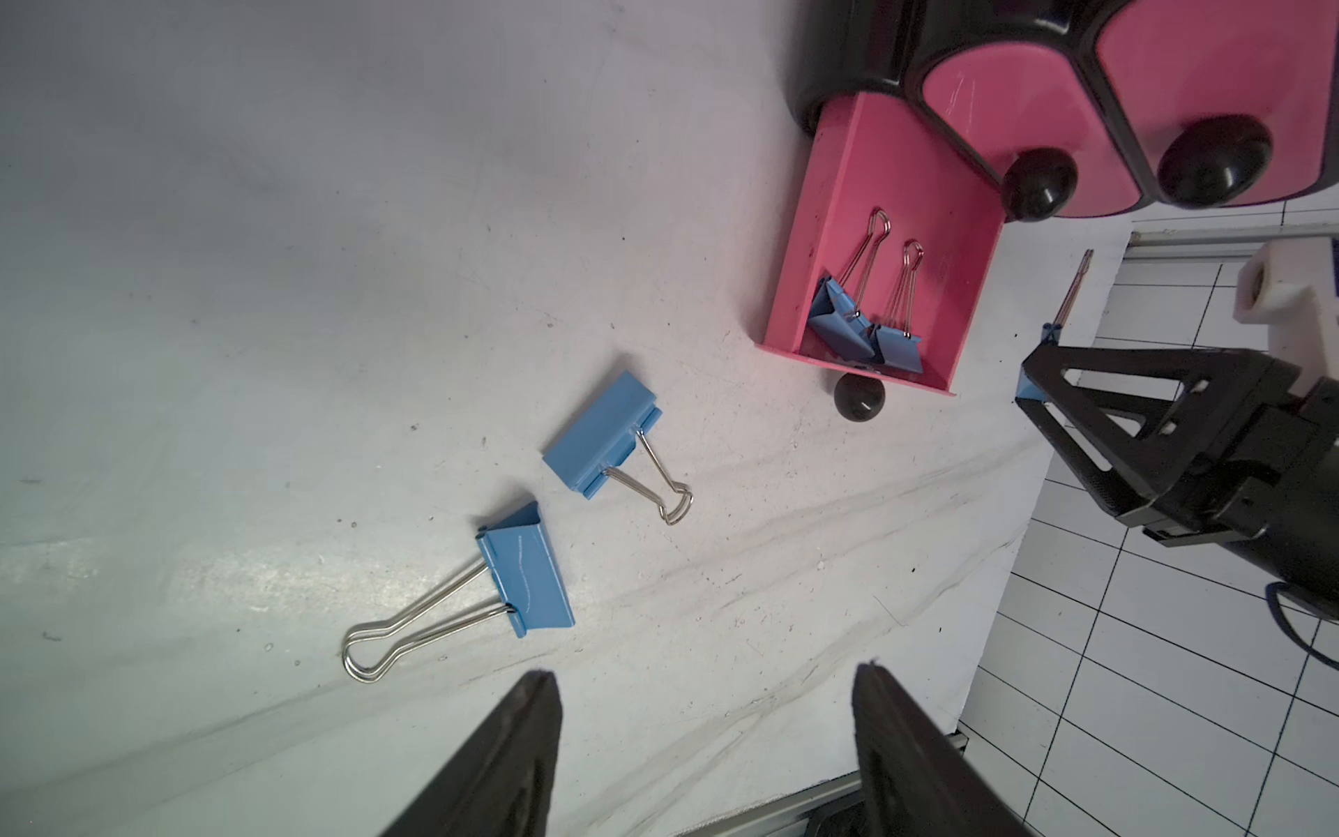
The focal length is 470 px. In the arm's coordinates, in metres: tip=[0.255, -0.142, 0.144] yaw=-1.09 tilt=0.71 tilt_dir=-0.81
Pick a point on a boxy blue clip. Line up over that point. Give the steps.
Boxy blue clip: at (588, 455)
Spot straight below the gripper: (487, 479)
Error right in the picture: about 0.037 m
Error up in the picture: about 0.006 m
Picture right, in the arm's axes = (cos(yaw), sin(yaw)) = (cos(-1.09), sin(-1.09)) = (0.462, -0.887)
Picture up, in the arm's axes = (-sin(yaw), cos(yaw)) = (0.887, 0.462)
Move = error right * picture right + error up * picture up = 0.037 * (0.462, -0.887) + 0.006 * (0.887, 0.462) = (0.022, -0.030) m
Goal = tip + move = (0.255, -0.142) + (0.022, -0.030) = (0.277, -0.172) m
Distance to move = sqrt(0.022^2 + (-0.030)^2) = 0.037 m
Lined up before the move (within 0.02 m)? 0.037 >= 0.02, so no
